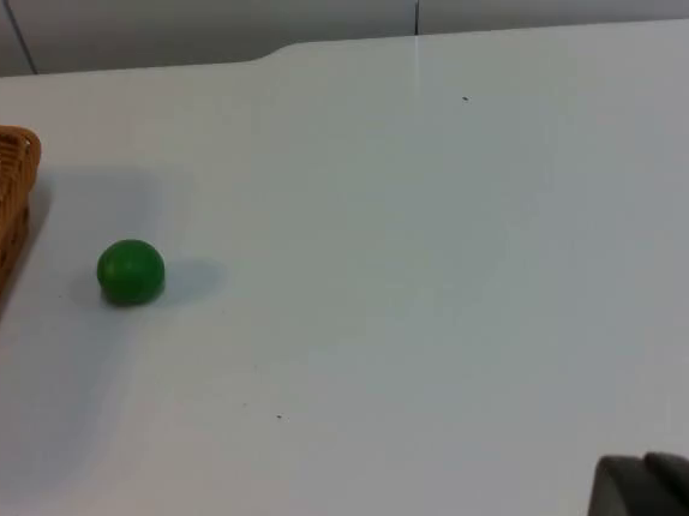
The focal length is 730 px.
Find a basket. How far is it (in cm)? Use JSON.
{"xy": [7, 192], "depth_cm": 49.1}
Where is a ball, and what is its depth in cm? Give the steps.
Pixel: (130, 270)
Edges: (130, 239), (130, 306)
Size in the image = 306 − 239 = 67 px
True size ≈ 4.7 cm
Distance from the camera = focal length × true size / size in the image = 730 × 4.7 / 67 = 51.2 cm
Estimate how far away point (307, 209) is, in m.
0.579
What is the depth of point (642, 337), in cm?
48.7
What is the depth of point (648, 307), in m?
0.504
